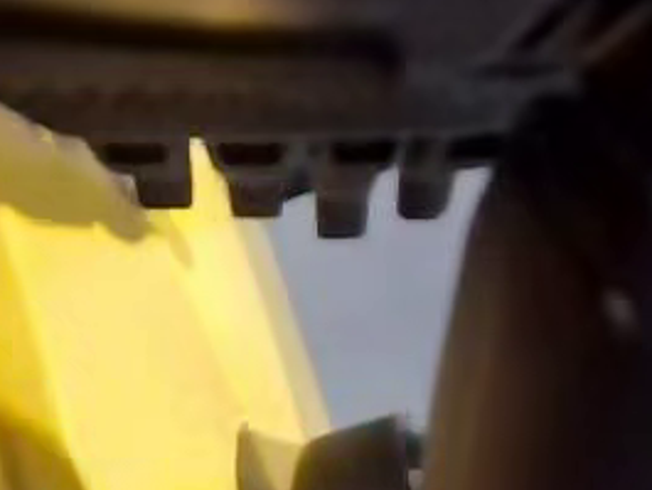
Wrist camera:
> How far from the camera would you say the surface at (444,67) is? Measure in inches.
Looks like 2.2 inches.
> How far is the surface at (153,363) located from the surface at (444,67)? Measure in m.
Roughly 0.106 metres.
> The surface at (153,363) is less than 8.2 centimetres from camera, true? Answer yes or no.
no
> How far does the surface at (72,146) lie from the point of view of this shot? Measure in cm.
12.5 centimetres or so.
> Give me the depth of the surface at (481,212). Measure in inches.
That's 2.5 inches.
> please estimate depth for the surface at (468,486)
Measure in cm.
The camera is 6.1 centimetres from the surface at (468,486).
